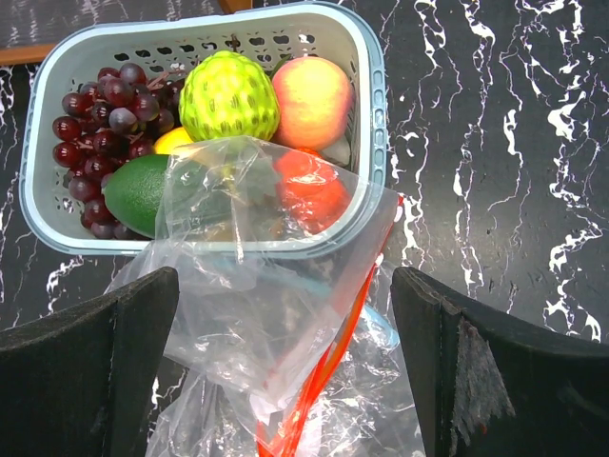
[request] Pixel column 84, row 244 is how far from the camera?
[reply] 29.1 cm.
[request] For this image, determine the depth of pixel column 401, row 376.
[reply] 37.2 cm.
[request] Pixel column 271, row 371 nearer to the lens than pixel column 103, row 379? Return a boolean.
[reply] False
